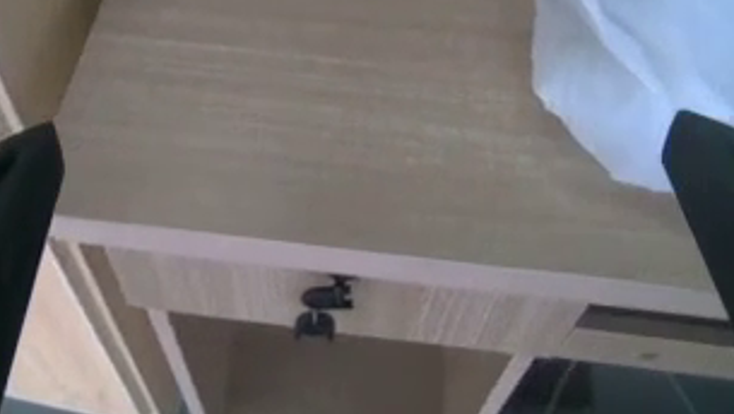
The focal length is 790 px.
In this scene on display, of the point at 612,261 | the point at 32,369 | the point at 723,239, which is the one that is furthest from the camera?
the point at 32,369

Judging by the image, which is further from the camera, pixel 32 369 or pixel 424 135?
pixel 32 369

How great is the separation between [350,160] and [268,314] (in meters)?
0.136

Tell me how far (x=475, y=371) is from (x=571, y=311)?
0.288m

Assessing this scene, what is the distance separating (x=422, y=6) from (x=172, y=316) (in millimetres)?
294

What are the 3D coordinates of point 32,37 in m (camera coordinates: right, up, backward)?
(-0.203, 0.102, -0.459)

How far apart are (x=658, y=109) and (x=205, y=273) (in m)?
0.260

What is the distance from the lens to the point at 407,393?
0.959 meters

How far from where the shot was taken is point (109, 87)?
0.445 meters

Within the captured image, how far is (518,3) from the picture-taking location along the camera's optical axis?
1.660 feet

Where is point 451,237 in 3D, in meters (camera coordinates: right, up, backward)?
(0.041, -0.015, -0.411)

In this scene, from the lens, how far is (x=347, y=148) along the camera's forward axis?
0.435m

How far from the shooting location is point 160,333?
604 mm

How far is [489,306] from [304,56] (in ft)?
0.601

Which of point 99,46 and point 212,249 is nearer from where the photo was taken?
point 212,249

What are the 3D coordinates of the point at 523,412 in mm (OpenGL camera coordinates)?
(200, -269, -1076)

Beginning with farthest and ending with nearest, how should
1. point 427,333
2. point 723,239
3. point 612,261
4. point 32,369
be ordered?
point 32,369 > point 427,333 > point 612,261 > point 723,239

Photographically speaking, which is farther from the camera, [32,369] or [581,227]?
[32,369]

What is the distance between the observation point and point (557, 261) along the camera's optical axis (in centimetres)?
40.9

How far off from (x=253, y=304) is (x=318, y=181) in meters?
0.117

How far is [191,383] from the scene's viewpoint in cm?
70.8

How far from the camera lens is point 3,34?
42.8cm

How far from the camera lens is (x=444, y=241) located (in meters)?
0.409
